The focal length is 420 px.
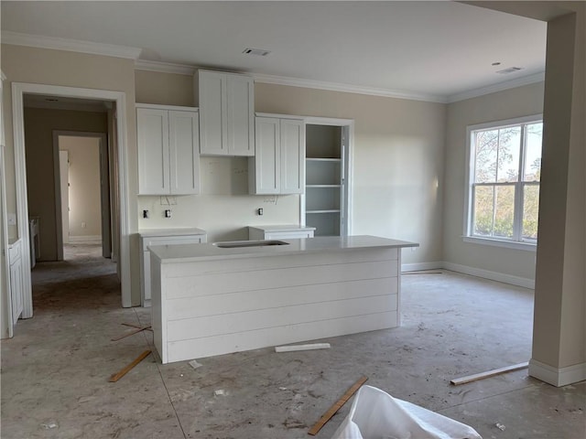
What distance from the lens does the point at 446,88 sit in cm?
625

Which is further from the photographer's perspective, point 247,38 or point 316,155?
point 316,155

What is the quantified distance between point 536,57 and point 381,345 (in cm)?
371

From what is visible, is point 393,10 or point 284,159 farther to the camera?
point 284,159

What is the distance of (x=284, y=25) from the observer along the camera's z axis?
3791 millimetres

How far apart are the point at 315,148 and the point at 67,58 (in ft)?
12.1

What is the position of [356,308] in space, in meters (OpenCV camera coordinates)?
(0.59, 0.82, 3.85)

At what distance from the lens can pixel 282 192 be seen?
5.49 meters

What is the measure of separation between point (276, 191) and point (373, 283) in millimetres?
2049

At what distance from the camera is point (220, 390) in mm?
2766

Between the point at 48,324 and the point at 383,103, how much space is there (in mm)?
5222

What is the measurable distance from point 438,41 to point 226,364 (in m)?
3.64

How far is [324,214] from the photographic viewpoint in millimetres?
6797

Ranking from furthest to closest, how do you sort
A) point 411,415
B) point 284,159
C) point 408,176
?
1. point 408,176
2. point 284,159
3. point 411,415

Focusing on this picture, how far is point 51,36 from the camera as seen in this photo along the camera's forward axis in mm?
4035

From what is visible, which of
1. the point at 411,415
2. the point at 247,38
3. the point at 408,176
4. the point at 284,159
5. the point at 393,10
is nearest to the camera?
the point at 411,415

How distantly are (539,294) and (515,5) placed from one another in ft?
6.24

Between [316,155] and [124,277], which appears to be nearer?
[124,277]

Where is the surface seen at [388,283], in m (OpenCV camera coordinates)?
(0.91, 0.62, 3.99)

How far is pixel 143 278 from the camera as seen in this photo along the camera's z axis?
462 centimetres

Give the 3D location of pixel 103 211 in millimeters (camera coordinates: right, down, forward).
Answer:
(-3479, -143, 7707)

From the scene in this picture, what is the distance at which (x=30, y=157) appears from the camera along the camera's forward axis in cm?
739

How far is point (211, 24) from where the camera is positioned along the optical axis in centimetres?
377
